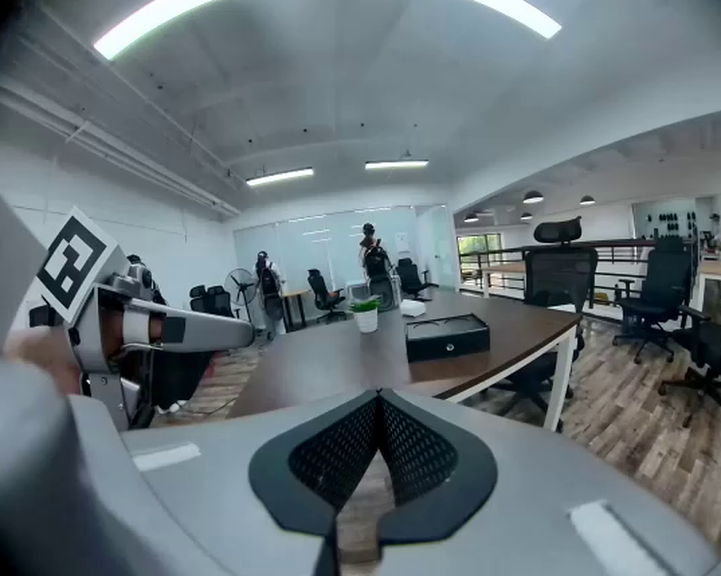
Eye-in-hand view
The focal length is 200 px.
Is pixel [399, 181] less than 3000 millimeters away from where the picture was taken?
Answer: no
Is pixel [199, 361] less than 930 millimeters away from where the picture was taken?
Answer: no
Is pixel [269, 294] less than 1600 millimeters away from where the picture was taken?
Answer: no
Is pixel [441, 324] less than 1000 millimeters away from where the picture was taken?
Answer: yes
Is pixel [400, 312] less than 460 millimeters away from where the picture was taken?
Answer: no
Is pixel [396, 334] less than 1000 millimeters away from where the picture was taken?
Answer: yes
